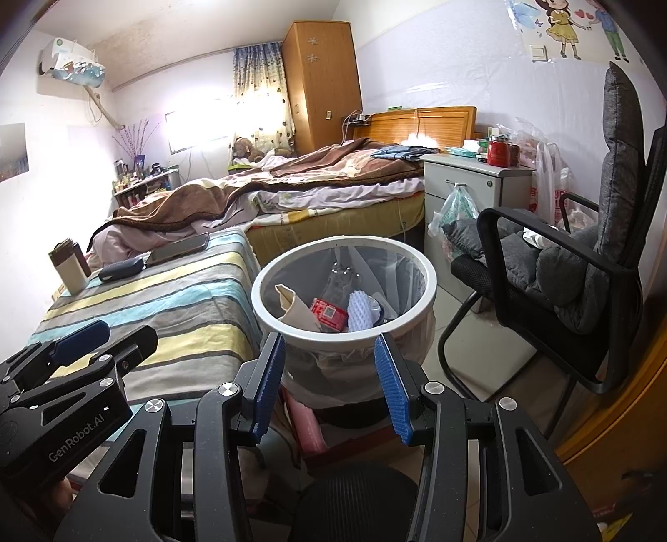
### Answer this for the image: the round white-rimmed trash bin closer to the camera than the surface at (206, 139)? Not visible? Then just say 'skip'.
yes

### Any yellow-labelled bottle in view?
no

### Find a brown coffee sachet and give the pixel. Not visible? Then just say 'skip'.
skip

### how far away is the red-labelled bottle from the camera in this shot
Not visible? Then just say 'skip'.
14.6 inches.

